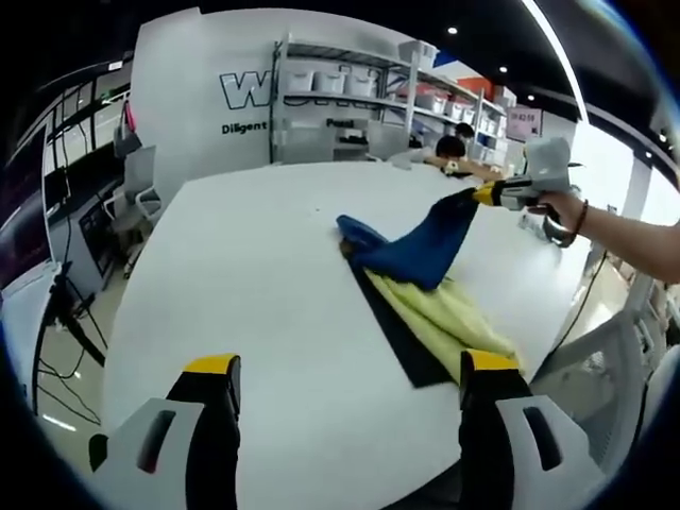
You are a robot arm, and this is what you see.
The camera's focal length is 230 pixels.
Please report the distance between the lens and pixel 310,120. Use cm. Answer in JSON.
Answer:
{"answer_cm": 239.3}
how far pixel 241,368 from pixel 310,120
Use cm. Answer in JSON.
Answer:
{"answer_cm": 282.5}
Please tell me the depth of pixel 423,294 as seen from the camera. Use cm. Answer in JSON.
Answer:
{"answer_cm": 32.6}
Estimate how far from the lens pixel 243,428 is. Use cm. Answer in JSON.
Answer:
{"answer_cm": 16.3}
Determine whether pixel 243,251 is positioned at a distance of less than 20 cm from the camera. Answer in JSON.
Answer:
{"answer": false}
